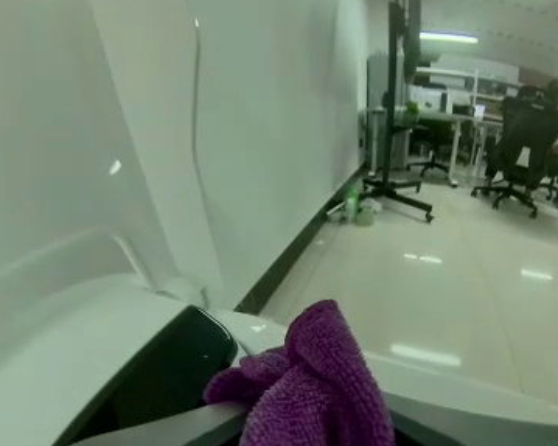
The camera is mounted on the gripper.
- How far is it from the spot at (359,305) over to the spot at (414,216)? [cm] Tell me briefly.
- About 95.9 centimeters apart.
- Next, the distance between the spot at (515,240) and the spot at (439,202). [cm] Tell me briefly.
- Just about 69.0 centimeters.
- camera to the spot at (515,240) distance pls
[cm] Tell me briefly.
- Somewhere near 104.3 centimeters.
